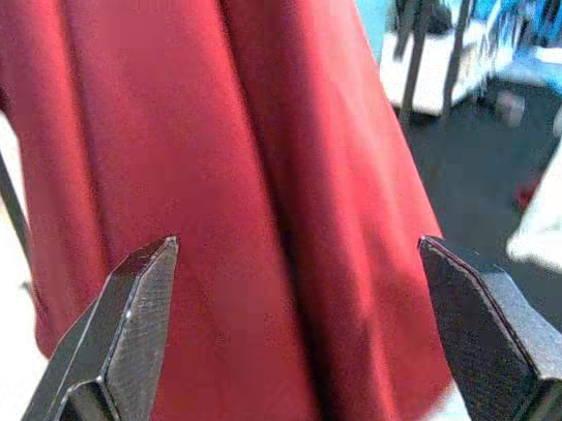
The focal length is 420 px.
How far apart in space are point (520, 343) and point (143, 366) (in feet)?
0.220

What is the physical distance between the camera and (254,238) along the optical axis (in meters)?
0.110

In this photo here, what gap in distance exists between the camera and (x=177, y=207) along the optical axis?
0.104 metres

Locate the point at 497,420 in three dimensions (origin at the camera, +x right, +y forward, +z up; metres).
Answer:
(0.041, 0.083, -0.040)

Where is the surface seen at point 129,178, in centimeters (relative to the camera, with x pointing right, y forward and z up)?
(-3.6, 9.9, 0.8)

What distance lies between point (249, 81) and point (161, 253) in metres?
0.047

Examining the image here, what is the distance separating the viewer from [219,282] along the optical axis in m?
0.113

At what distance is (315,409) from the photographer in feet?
0.393

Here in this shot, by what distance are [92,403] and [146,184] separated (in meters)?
0.050

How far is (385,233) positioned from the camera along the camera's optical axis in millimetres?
114

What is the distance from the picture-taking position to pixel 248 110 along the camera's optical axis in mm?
105

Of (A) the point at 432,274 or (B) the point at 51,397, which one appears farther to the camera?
(A) the point at 432,274

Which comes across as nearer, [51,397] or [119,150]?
[51,397]

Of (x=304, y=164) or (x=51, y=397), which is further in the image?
(x=304, y=164)

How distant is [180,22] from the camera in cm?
9.8

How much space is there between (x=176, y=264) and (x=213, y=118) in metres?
0.039

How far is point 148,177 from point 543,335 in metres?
0.086

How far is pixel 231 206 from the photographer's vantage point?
0.350ft

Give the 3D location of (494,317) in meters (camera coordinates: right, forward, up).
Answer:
(0.038, 0.078, -0.019)

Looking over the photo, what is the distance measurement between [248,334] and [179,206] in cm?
4.1

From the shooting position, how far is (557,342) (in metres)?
0.074
